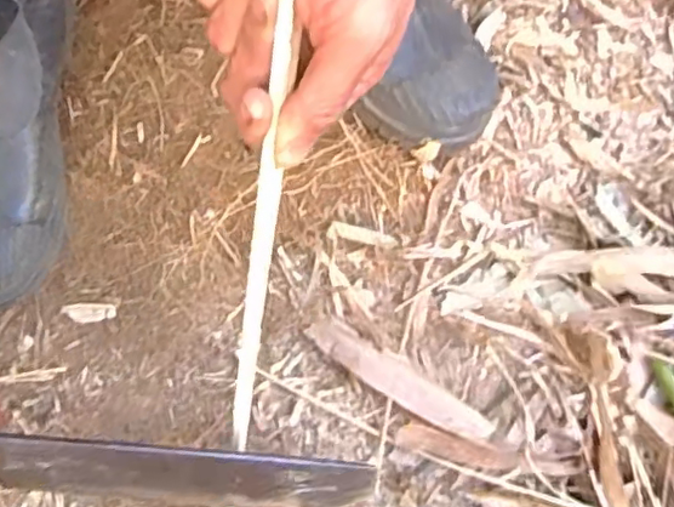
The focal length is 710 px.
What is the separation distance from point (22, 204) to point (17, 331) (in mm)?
99

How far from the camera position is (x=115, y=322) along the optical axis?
466 mm

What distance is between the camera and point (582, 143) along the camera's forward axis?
1.797ft

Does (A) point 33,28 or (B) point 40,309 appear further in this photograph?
(B) point 40,309

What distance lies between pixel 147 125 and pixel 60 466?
0.755 ft

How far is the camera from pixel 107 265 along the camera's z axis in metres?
0.47

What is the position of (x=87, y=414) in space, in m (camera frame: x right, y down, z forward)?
(-0.163, 0.105, 0.451)

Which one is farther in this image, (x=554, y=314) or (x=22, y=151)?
(x=554, y=314)

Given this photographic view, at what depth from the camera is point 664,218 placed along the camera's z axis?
21.00 inches

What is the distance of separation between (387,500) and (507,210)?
215 mm

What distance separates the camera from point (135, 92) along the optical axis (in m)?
0.49

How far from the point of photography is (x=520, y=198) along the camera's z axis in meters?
0.52

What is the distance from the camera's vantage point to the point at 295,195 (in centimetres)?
49.2

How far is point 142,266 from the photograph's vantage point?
0.47 meters

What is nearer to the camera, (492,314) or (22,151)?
(22,151)

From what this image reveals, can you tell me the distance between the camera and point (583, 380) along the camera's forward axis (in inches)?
19.42

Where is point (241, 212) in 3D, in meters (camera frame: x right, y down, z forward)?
(-0.066, -0.027, 0.479)

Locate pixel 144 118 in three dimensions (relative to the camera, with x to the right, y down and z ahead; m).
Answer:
(-0.133, -0.093, 0.483)

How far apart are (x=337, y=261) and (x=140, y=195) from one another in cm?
14.3

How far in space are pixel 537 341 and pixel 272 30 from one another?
0.32 m

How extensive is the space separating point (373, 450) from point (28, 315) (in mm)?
251
